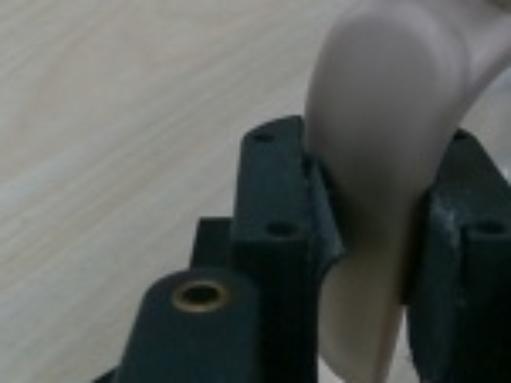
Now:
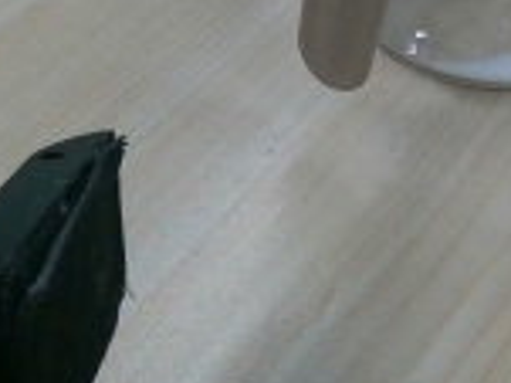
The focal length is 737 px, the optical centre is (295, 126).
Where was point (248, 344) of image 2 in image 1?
out of view
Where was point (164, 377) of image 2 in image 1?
out of view
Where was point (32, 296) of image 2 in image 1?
on the gripper
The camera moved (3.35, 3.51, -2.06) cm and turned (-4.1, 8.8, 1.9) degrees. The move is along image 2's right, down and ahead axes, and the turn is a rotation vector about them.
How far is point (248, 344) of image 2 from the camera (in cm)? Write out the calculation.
In image 1: out of view, so can't triangulate
Depth ≈ 14.1 cm
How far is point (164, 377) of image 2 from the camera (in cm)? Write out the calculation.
In image 1: out of view, so can't triangulate
Depth ≈ 13.6 cm
